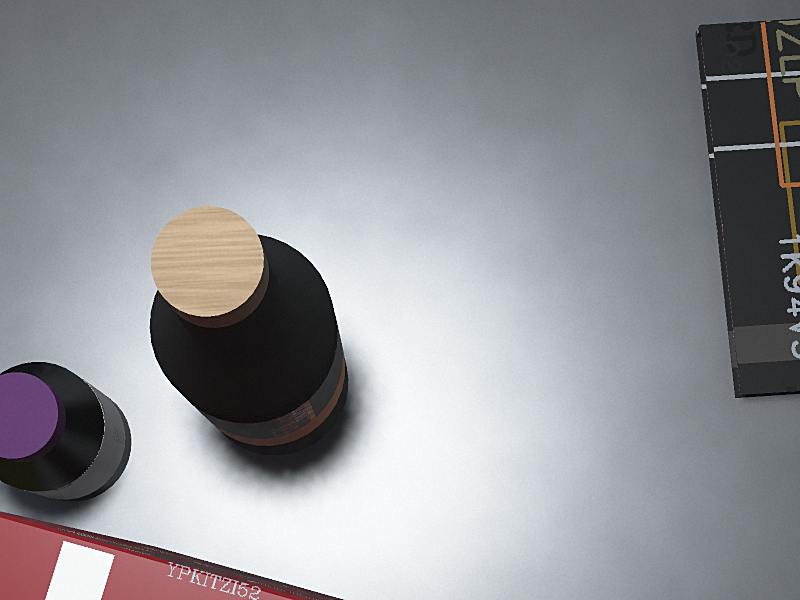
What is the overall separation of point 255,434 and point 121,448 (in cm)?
8.3

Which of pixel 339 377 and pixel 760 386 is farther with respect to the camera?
pixel 760 386

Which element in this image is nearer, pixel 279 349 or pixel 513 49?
pixel 279 349

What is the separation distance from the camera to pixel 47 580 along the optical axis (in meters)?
0.340

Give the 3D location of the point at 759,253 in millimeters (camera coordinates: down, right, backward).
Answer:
(-19, 148, -635)

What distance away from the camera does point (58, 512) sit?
24.61 inches

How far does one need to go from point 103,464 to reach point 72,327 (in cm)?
7.7

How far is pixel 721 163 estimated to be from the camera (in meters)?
0.642

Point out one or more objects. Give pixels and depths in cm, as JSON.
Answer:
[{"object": "bottle", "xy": [246, 332], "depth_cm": 44.0}]

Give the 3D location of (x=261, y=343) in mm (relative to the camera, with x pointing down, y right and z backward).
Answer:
(13, -41, -460)

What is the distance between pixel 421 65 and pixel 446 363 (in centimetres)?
13.0

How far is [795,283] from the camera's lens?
63.2 cm

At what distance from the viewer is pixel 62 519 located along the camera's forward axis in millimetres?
625

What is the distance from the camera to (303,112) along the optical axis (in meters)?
0.658

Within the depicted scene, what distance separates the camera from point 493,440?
0.631 m

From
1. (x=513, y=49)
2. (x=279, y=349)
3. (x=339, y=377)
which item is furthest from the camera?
(x=513, y=49)

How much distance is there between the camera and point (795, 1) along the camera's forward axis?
26.28 inches

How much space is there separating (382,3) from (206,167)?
4.12 inches
